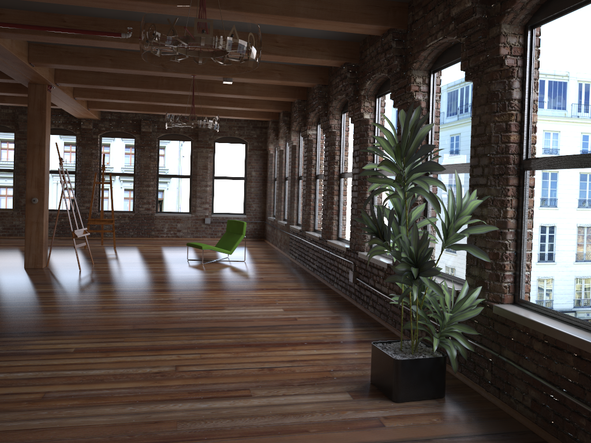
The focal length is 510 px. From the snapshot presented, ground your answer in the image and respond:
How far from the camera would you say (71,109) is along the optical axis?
1145cm

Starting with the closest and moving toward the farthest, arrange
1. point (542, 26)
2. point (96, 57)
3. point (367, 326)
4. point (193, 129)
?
point (542, 26), point (367, 326), point (96, 57), point (193, 129)

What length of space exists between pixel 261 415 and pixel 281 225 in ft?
28.2

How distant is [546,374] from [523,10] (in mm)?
2416

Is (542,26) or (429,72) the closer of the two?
(542,26)

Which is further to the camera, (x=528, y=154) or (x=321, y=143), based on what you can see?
(x=321, y=143)

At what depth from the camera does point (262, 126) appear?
14.1m

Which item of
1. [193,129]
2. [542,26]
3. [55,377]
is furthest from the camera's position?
[193,129]

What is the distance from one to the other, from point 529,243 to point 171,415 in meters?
2.68

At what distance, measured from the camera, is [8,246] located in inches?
444

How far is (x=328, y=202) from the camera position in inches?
317

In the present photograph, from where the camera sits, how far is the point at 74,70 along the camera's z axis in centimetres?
861

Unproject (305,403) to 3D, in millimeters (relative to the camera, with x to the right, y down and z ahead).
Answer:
(70, 1417, 3522)

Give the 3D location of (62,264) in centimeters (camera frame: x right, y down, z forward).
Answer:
(-414, 118, 908)

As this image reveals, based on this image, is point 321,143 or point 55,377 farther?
point 321,143

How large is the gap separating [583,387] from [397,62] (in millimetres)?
3407

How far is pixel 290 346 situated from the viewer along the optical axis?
4766mm

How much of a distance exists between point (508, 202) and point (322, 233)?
15.6ft

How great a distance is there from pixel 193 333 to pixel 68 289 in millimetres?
2798

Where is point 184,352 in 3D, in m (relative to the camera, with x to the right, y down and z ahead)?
(-0.98, 1.37, 4.51)

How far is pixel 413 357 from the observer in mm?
3685

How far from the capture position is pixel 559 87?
3.37 m

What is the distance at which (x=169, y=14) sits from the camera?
3067 millimetres
